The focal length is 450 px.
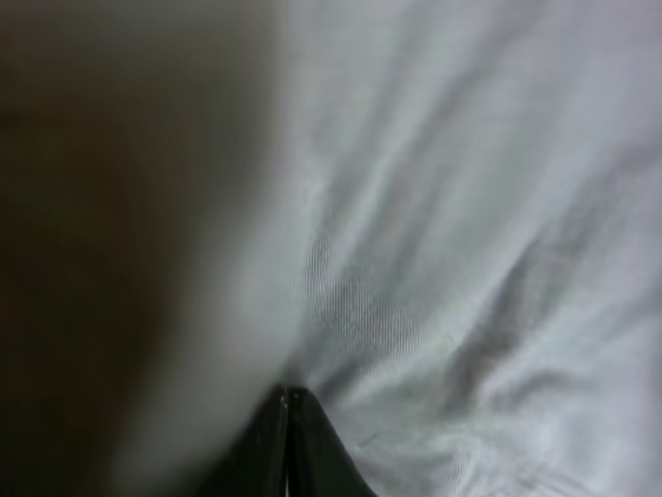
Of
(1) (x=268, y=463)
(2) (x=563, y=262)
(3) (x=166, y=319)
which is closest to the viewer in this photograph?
(1) (x=268, y=463)

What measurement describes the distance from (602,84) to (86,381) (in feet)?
0.495

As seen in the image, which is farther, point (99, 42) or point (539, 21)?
point (539, 21)

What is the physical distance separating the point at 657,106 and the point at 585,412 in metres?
0.097

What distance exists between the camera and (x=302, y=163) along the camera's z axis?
0.308 feet

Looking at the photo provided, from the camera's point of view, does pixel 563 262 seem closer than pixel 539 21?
No

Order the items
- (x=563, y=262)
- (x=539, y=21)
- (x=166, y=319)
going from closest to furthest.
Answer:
(x=166, y=319) < (x=539, y=21) < (x=563, y=262)

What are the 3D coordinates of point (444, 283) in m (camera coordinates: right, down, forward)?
(0.029, 0.009, 0.118)

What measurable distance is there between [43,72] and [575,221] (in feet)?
0.462

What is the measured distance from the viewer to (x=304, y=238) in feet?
0.315

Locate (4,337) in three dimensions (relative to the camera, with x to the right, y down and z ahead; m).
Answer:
(-0.057, 0.016, 0.073)

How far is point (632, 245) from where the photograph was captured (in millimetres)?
151

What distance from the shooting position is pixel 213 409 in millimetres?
92

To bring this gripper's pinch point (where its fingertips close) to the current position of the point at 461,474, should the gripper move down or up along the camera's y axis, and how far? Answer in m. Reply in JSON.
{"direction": "down", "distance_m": 0.030}

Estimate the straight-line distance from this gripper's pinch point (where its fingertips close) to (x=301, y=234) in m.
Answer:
0.037

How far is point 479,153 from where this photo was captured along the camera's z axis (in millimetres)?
121

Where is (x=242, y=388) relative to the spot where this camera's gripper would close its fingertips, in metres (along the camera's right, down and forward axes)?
(-0.009, -0.004, 0.000)

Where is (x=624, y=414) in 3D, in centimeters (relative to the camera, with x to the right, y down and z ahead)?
(10.2, 5.8, 16.6)

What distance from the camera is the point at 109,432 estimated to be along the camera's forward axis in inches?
3.27

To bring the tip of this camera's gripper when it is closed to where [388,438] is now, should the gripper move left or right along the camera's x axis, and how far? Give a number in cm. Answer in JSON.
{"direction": "right", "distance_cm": 2.5}

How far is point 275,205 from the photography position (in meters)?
0.092

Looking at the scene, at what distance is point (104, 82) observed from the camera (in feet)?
0.226

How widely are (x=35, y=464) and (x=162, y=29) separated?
0.269 ft

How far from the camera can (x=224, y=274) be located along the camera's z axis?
88mm

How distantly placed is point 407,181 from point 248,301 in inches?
1.86

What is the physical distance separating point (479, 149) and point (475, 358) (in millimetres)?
55

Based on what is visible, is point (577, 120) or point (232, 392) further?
point (577, 120)
